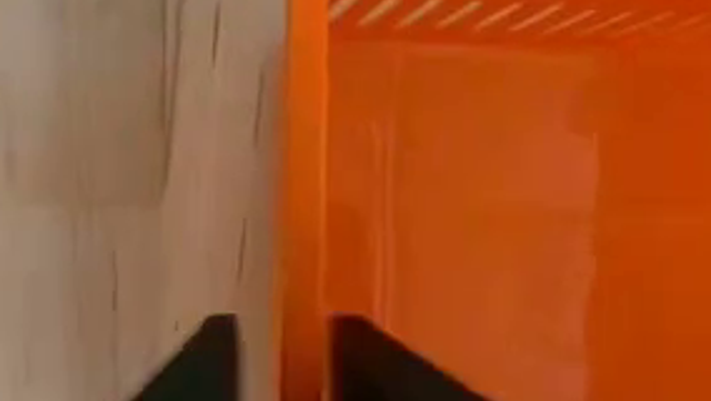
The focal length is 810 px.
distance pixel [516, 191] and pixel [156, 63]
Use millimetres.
74 mm
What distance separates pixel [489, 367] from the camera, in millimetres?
167 mm
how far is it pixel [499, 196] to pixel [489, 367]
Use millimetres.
34 mm
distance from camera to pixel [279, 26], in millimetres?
150 mm
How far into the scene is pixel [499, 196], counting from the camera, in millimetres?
165 mm
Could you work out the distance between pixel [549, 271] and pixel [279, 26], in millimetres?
72 mm
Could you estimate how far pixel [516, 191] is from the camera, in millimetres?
167 mm
